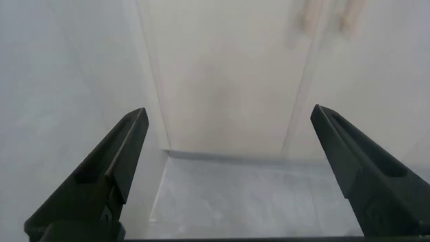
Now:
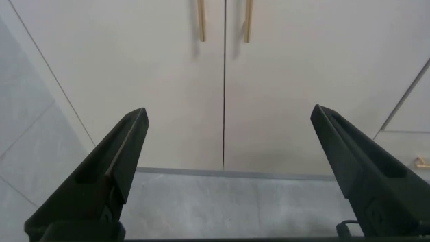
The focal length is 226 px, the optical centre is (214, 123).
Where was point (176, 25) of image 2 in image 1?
[278, 22]
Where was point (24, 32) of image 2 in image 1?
[145, 26]
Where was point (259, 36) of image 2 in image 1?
[345, 33]
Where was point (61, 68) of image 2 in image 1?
[165, 57]
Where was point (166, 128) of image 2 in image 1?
[241, 114]
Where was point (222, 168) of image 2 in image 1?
[280, 155]
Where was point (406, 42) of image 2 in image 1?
out of view
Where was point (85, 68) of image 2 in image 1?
[187, 58]
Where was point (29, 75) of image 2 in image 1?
[139, 62]
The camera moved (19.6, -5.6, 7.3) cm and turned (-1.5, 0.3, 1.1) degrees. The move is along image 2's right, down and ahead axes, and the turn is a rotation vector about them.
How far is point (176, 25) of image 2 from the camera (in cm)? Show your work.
In image 1: (278, 22)
Lens distortion: small
Corrected for the turn = (278, 22) rotated by (1.5, -0.3, -1.1) degrees = (275, 14)
Shift in x = 275 − 176 = 99 px
Pixels from centre = 275 − 214 = 61 px
Depth = (focal length × move right − pixels from centre × move ahead) / shift = (226 × 19.6 − 61 × 7.3) / 99 = (4429.6 − 445.3) / 99 = 3984.3 / 99 = 40.2 cm
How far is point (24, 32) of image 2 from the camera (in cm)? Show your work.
In image 1: (145, 26)
Lens distortion: small
Corrected for the turn = (145, 26) rotated by (1.5, -0.3, -1.1) degrees = (141, 20)
Shift in x = 141 − 24 = 117 px
Pixels from centre = 141 − 214 = -73 px
Depth = (focal length × move right − pixels from centre × move ahead) / shift = (226 × 19.6 − (-73) × 7.3) / 117 = (4429.6 − (-532.9)) / 117 = 4962.5 / 117 = 42.4 cm
